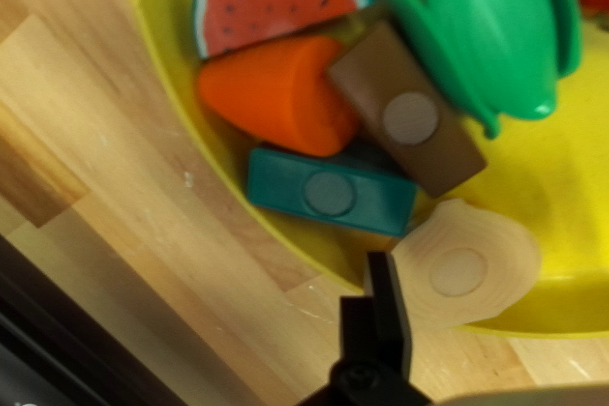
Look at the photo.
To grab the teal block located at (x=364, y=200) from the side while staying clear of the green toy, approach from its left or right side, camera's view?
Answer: left
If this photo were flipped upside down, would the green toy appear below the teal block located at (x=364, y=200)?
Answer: yes
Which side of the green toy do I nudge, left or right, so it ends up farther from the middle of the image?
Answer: left
